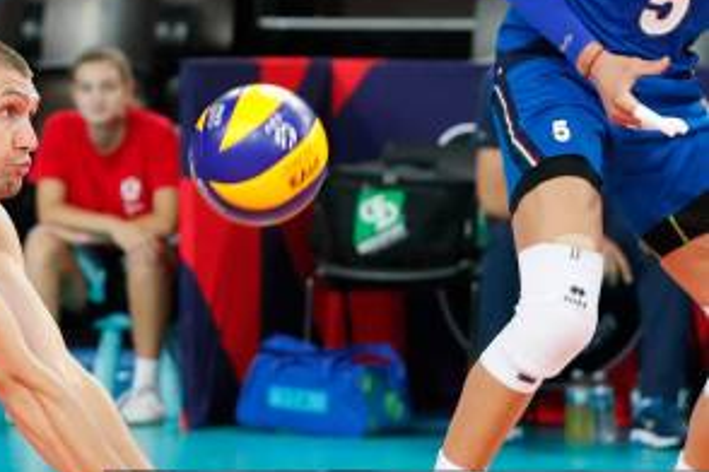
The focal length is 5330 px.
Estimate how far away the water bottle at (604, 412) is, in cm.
1979.7
